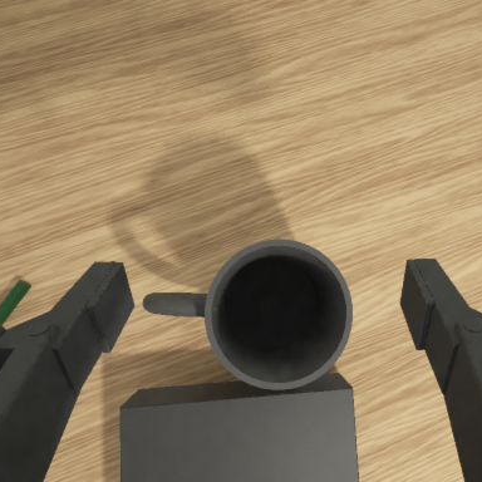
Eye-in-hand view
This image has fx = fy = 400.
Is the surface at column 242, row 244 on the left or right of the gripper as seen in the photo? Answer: left
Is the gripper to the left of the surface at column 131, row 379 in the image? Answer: No
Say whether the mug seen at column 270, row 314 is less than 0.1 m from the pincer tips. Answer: No
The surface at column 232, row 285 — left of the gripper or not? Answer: Yes
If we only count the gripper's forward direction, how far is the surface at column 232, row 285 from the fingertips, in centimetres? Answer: 10.5
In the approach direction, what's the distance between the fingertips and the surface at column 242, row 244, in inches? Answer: 5.0
